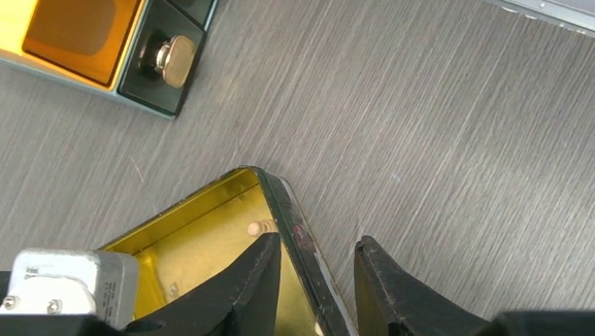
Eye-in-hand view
What is the distance between the camera and pixel column 102, row 27? Answer: About 30.4 centimetres.
Need depth of pixel column 260, row 48 from the camera. Answer: About 37.6 centimetres.
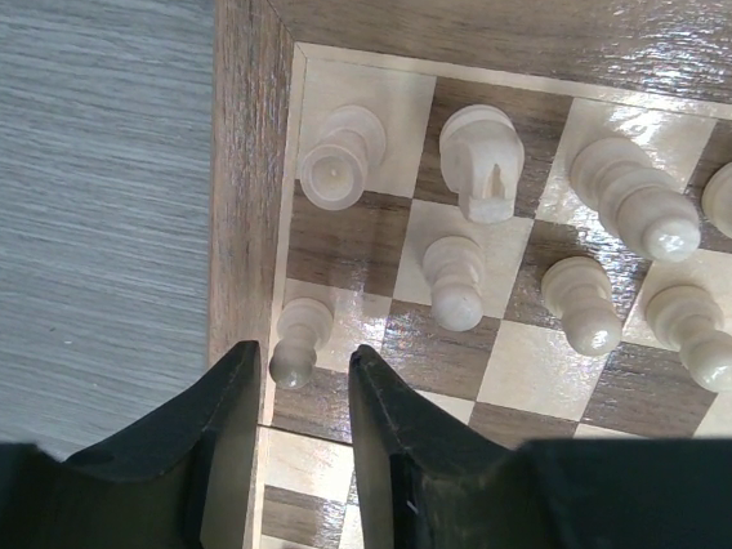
What is the distance between the camera and pixel column 280, row 226? Answer: About 15.2 centimetres.
Need depth of pixel column 563, row 23 from the camera. Answer: About 12.3 centimetres.
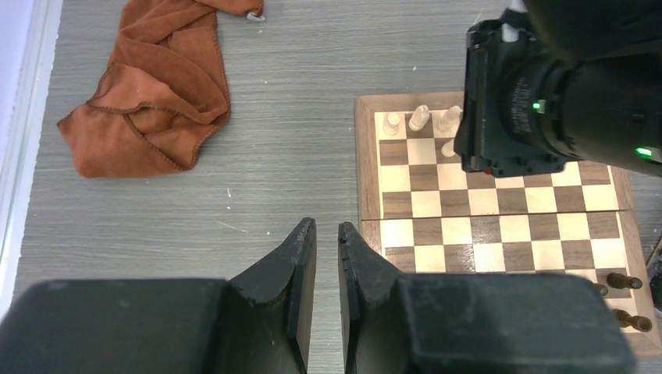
What is the distance between the camera and pixel column 83, row 64? Answer: About 43.4 centimetres.
Need depth of pixel column 423, row 41 from the camera. Answer: About 42.5 centimetres.
